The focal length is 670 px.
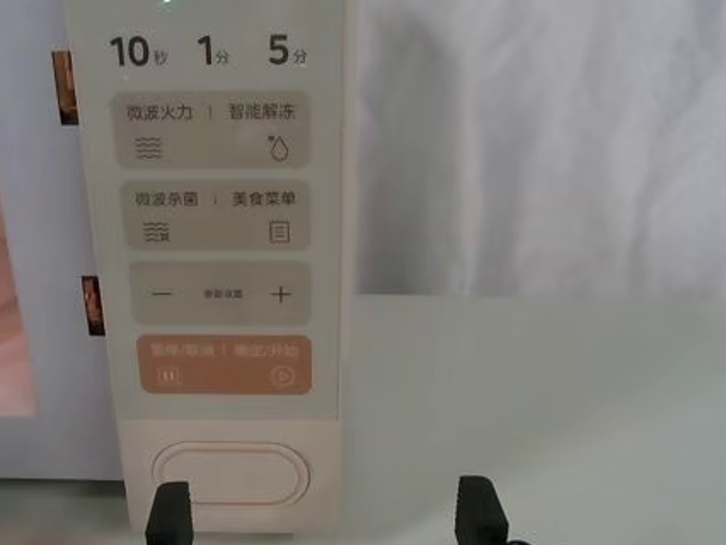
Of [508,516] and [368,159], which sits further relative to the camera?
[368,159]

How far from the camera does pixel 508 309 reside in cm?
48.0

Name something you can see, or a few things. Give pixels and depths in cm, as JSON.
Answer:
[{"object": "button", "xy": [236, 476], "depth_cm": 24.3}, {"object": "orange key", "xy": [225, 365], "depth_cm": 22.4}]

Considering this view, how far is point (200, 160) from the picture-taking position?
0.198 m

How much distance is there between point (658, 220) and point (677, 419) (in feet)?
0.825

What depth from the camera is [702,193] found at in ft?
1.856

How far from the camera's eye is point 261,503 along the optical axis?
249 mm

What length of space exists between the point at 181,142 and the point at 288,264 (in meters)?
0.050

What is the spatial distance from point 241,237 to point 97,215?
45mm

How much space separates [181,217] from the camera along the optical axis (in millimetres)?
204

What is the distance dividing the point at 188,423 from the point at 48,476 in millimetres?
78

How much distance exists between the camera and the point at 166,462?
0.781ft

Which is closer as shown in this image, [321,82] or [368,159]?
[321,82]

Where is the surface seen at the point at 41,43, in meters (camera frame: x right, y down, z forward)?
(-0.092, -0.066, 0.183)

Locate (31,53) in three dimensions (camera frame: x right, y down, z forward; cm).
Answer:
(-9.5, -6.3, 18.4)

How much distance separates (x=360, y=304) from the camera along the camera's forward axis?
0.477 m

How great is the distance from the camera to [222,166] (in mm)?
199

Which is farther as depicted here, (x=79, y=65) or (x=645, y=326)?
(x=645, y=326)
